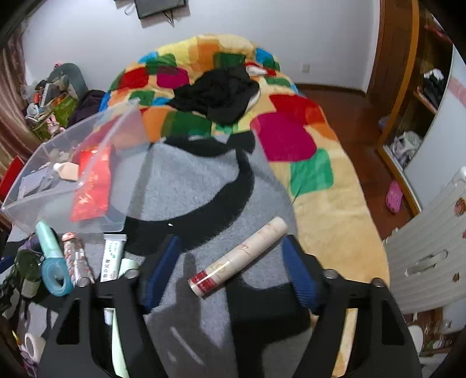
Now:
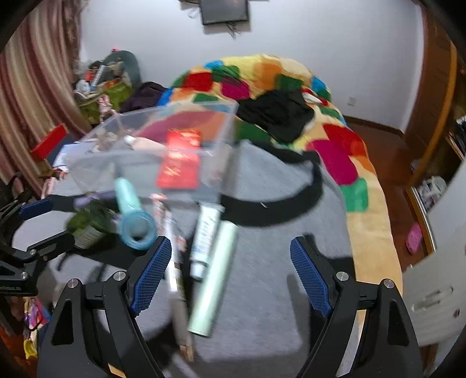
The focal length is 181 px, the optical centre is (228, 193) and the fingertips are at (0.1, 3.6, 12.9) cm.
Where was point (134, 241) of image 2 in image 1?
[57, 288]
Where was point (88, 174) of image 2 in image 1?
[26, 215]
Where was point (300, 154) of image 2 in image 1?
[223, 143]
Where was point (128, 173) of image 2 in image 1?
[52, 208]
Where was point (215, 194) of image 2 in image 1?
[122, 219]
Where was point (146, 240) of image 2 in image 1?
[63, 287]
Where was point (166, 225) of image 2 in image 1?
[75, 268]
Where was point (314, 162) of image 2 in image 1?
[240, 150]
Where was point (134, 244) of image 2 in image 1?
[56, 292]
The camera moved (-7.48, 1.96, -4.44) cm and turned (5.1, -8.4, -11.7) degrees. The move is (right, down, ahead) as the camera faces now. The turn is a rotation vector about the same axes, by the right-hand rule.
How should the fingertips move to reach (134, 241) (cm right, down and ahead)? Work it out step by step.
Match in image 1: (57, 288)
Lens distortion: too large to triangulate
Estimated depth ≈ 15.2 cm
Right of the camera ≈ -9.0 cm
Down from the camera ≈ 4.7 cm
From the fingertips = (right, down, depth) − fingertips = (-9.0, 4.7, 15.2) − (0.1, 3.6, 12.9) = (-9.1, 1.1, 2.3) cm
Between the fingers? no
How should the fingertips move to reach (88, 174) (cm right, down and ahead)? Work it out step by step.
Match in image 1: (26, 215)
Lens distortion: too large to triangulate
Estimated depth ≈ 20.9 cm
Right of the camera ≈ -21.0 cm
Down from the camera ≈ -2.8 cm
From the fingertips = (right, down, depth) − fingertips = (-21.0, -2.8, 20.9) − (0.1, 3.6, 12.9) = (-21.1, -6.4, 8.0) cm
Between the fingers? no
